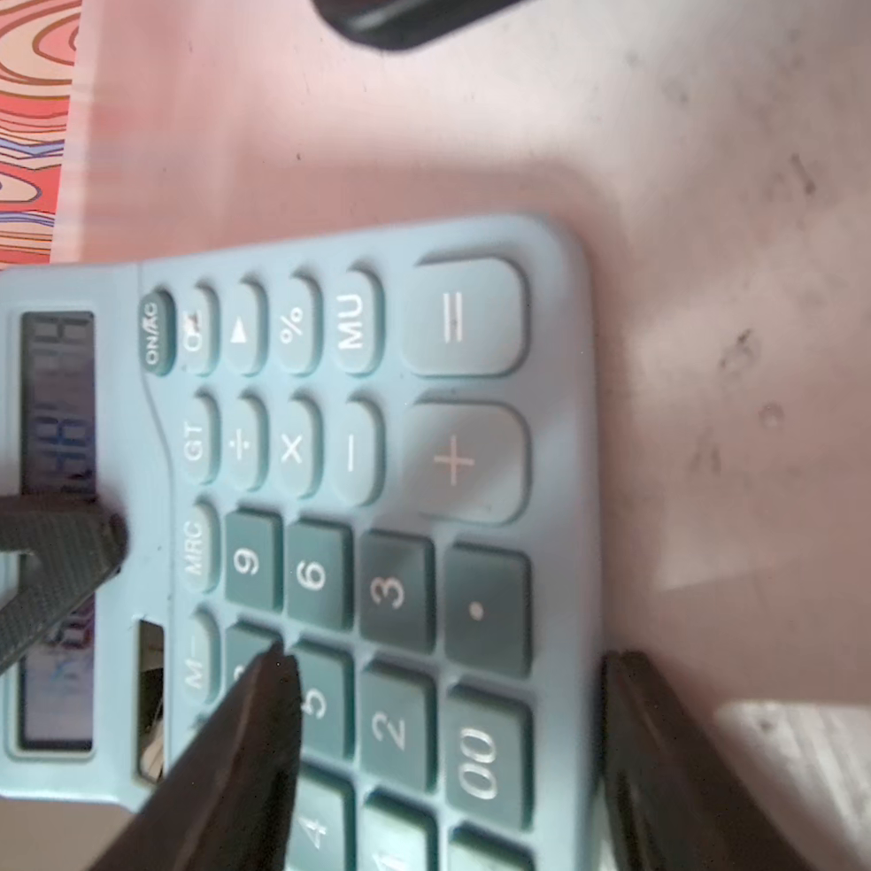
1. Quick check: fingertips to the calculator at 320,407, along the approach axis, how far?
3.5 cm
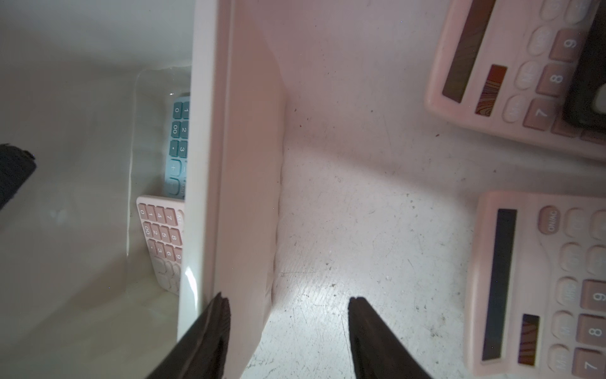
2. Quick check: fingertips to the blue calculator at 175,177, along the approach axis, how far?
17.3 cm
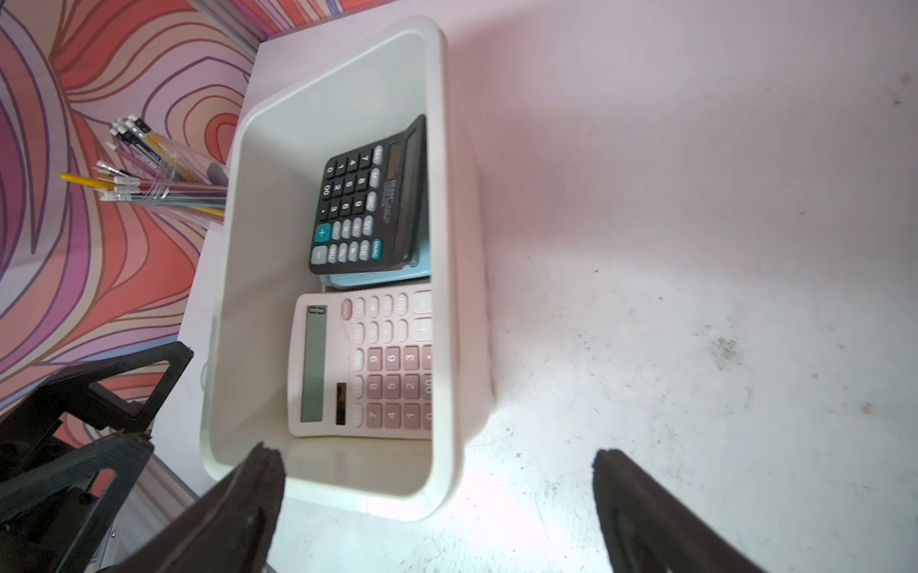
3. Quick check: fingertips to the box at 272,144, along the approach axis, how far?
28.4 cm
